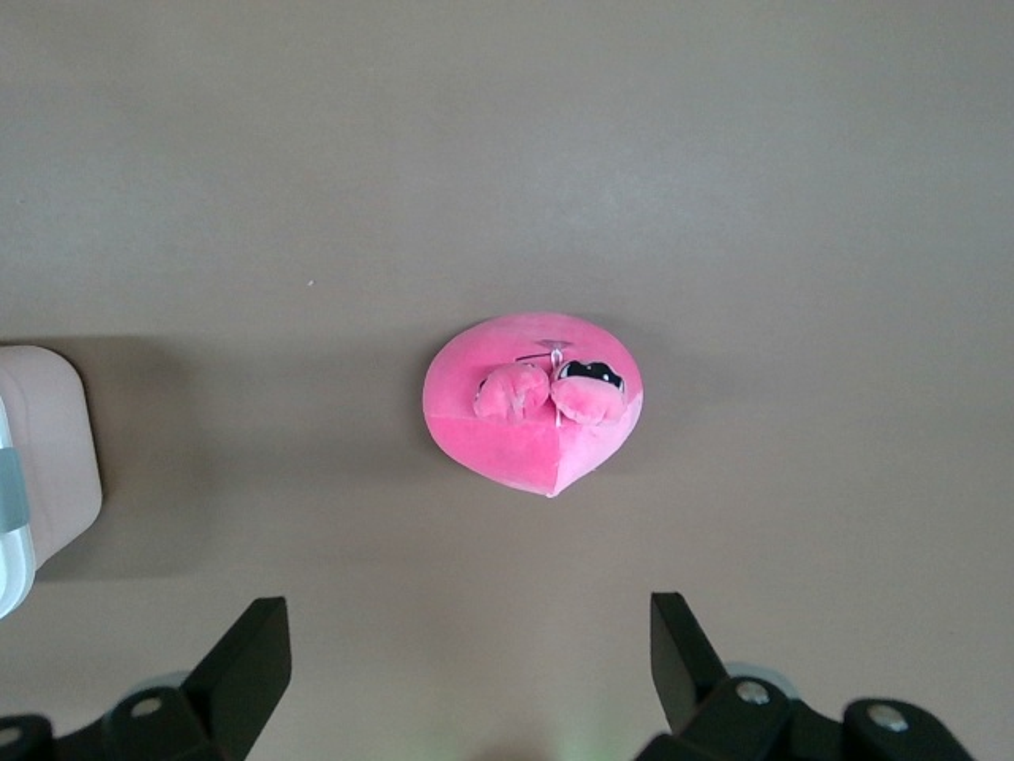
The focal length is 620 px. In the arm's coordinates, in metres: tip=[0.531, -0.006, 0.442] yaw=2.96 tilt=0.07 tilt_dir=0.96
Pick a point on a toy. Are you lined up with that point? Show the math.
Toy: at (533, 395)
Spot straight below the gripper: (502, 397)
Error right in the picture ≈ 0.022 m
Error up in the picture ≈ 0.002 m
Picture right, in the arm's axes = (cos(yaw), sin(yaw)) = (cos(2.96), sin(2.96)) = (-0.984, 0.181)
Picture up, in the arm's axes = (-sin(yaw), cos(yaw)) = (-0.181, -0.984)
Move = error right × picture right + error up × picture up = 0.022 × (-0.984, 0.181) + 0.002 × (-0.181, -0.984) = (-0.022, 0.002) m
New position = tip + move = (0.531, -0.006) + (-0.022, 0.002) = (0.509, -0.004) m
Length of the move = √((-0.022)² + 0.002²) = 0.022 m
Lined up (within 0.02 m)? 0.022 ≥ 0.02, so no
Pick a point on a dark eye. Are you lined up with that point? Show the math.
Dark eye: at (599, 371)
Spot straight below the gripper: (502, 397)
Error right in the picture ≈ 0.070 m
Error up in the picture ≈ 0.017 m
Picture right, in the arm's axes = (cos(yaw), sin(yaw)) = (cos(2.96), sin(2.96)) = (-0.984, 0.181)
Picture up, in the arm's axes = (-sin(yaw), cos(yaw)) = (-0.181, -0.984)
Move = error right × picture right + error up × picture up = 0.070 × (-0.984, 0.181) + 0.017 × (-0.181, -0.984) = (-0.072, -0.004) m
New position = tip + move = (0.531, -0.006) + (-0.072, -0.004) = (0.459, -0.010) m
Length of the move = √((-0.072)² + (-0.004)²) = 0.072 m
Lined up (within 0.02 m)? 0.072 ≥ 0.02, so no
